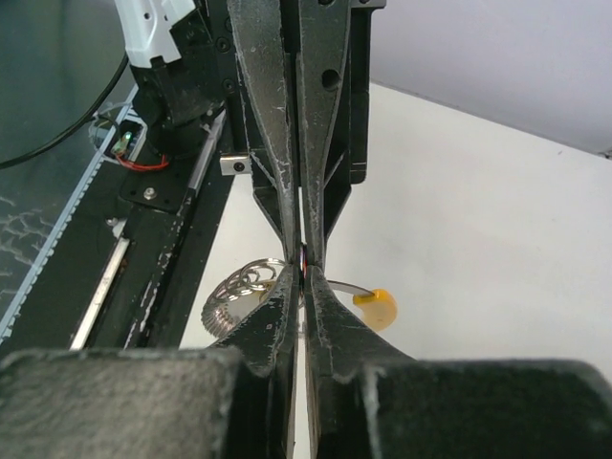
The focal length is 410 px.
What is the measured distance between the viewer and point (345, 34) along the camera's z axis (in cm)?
16.6

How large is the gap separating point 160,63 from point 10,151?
0.235 m

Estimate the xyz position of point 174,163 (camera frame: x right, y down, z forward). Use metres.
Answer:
(-0.164, -0.083, 0.514)

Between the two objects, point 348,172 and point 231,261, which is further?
point 231,261

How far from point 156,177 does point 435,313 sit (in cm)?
38.1

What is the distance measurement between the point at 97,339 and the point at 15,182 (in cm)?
20.9

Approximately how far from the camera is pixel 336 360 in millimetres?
71

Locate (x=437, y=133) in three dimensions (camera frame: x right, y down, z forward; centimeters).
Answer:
(21.3, -15.5, 66.3)

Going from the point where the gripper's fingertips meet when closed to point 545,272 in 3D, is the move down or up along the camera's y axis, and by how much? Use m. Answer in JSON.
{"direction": "down", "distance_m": 0.043}

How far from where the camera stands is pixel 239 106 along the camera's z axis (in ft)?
0.690

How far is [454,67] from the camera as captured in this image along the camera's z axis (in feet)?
2.340

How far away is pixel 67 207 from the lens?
0.461 meters

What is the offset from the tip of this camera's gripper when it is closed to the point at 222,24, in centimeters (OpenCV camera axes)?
(-3.5, -10.7, 3.0)

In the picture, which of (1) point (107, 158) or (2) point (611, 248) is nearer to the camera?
(1) point (107, 158)

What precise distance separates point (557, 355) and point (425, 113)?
408 millimetres

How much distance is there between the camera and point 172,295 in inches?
17.69

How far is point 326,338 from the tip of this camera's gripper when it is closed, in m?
0.065

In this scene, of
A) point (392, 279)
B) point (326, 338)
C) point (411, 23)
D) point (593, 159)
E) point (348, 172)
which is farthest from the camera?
point (593, 159)

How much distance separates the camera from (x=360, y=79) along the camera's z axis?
0.198 meters

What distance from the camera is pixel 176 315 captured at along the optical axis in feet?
1.442

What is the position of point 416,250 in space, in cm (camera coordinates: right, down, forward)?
(14.7, 2.7, 54.6)

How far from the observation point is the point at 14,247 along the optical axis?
1.399ft

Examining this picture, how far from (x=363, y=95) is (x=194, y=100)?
0.270 metres

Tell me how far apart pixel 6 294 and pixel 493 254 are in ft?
1.919

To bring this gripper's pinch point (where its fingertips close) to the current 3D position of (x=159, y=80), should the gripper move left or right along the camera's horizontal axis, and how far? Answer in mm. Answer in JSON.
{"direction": "left", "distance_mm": 139}

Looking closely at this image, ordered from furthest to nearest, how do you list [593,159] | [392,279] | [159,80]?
1. [593,159]
2. [392,279]
3. [159,80]

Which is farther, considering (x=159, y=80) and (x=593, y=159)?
(x=593, y=159)
